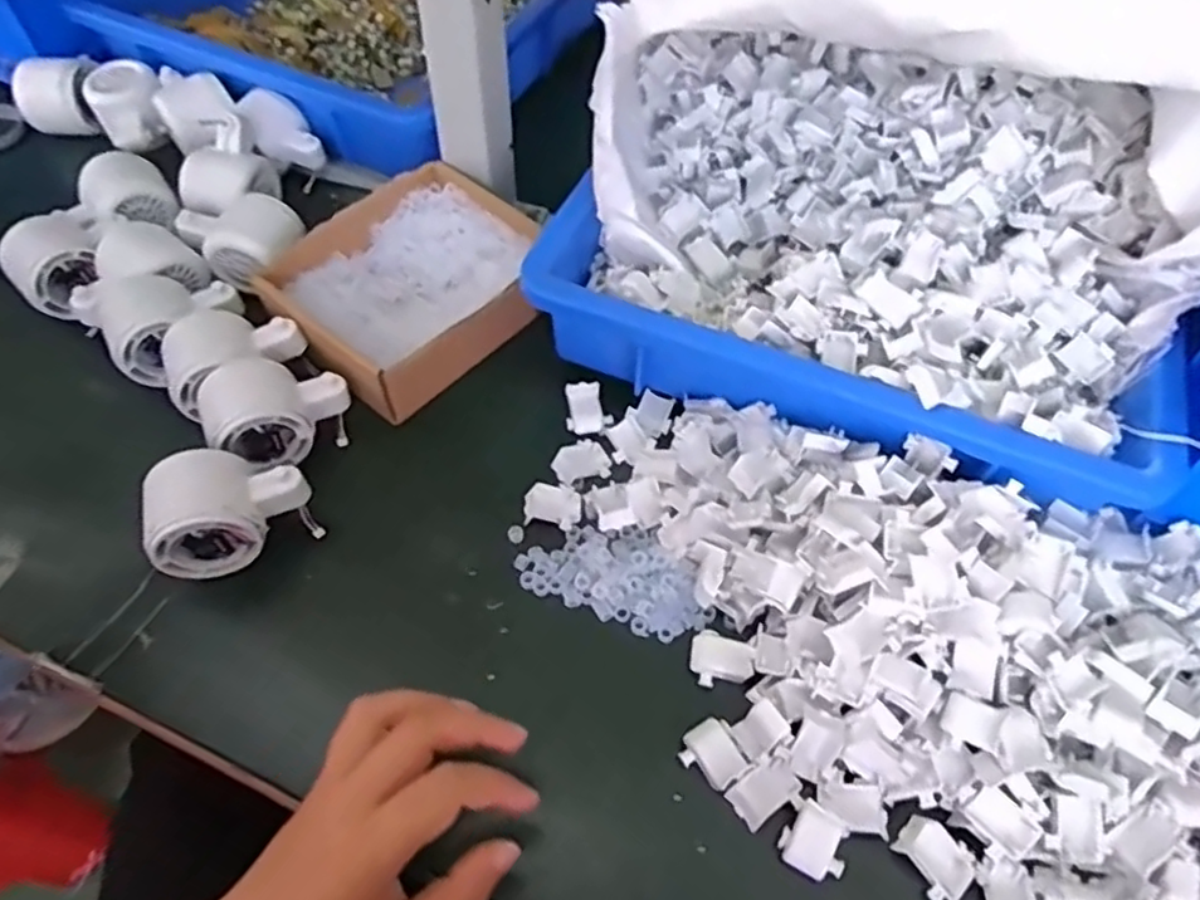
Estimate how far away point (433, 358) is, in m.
0.526
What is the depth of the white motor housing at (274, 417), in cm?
48.7
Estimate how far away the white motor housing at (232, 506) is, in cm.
44.9
